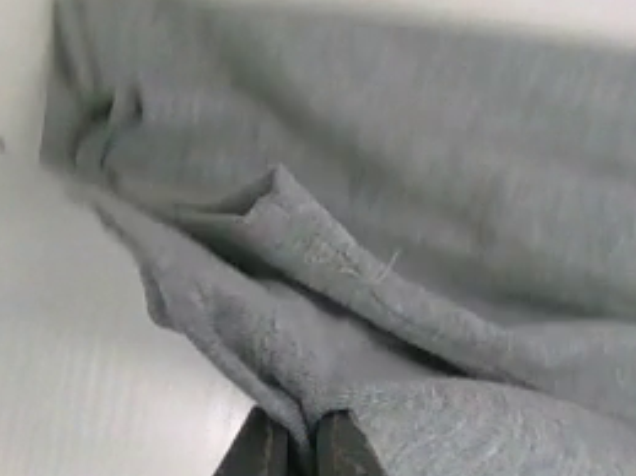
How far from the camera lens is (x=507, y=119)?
12.58 inches

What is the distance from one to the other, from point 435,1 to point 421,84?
0.029 metres

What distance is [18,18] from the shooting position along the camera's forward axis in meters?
0.296

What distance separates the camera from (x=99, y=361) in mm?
296

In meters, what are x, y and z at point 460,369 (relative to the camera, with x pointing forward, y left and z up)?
(0.301, -0.045, -0.041)

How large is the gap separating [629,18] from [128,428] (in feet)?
0.709

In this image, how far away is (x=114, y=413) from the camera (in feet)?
0.972

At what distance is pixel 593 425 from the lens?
301mm

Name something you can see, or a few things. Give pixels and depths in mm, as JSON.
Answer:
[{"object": "grey t-shirt", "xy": [556, 303], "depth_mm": 311}]

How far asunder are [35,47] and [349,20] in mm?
98

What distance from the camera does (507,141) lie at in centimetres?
31.8

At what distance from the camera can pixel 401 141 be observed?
308 millimetres

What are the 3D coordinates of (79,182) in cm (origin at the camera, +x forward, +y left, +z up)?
(29.6, 7.3, 1.6)

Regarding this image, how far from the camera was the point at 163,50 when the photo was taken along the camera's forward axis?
0.992ft

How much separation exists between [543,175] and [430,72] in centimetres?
4.9
